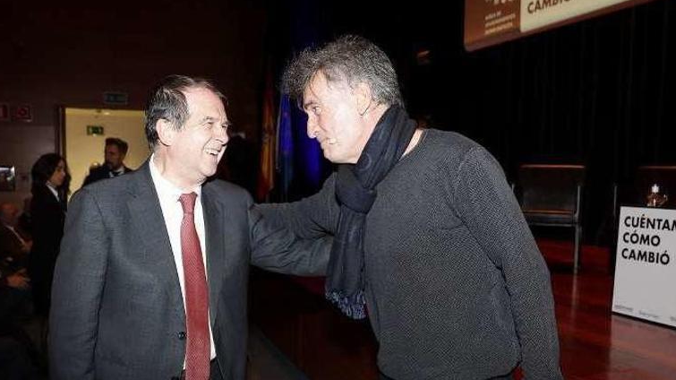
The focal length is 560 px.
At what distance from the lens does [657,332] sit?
3142mm

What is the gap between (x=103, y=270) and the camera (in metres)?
1.48

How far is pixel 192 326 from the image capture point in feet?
5.15

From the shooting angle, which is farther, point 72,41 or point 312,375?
point 72,41

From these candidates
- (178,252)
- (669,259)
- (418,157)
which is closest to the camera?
(418,157)

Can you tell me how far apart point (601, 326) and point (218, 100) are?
2636mm

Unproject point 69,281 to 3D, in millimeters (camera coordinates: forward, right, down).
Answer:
(1466, -696, 238)

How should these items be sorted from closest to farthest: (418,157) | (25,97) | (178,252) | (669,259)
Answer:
(418,157) → (178,252) → (669,259) → (25,97)

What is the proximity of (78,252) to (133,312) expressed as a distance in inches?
8.4

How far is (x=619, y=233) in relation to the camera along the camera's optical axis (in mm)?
3631

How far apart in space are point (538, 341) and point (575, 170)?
4328 mm

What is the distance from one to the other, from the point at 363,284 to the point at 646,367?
5.63ft

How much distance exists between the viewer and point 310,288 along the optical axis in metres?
4.17

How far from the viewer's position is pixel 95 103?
9.23 m

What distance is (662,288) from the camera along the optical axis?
130 inches

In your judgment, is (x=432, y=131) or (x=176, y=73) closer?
(x=432, y=131)

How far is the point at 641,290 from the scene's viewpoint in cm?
339

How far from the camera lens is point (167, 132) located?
5.23 ft

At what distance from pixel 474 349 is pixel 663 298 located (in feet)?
8.19

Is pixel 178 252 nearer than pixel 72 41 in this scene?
Yes

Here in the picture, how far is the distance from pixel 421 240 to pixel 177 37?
925 cm

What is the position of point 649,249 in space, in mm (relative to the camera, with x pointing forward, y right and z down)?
(3407, 1886, 360)

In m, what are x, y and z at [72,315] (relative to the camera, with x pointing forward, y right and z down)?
(1.47, -0.69, 0.33)
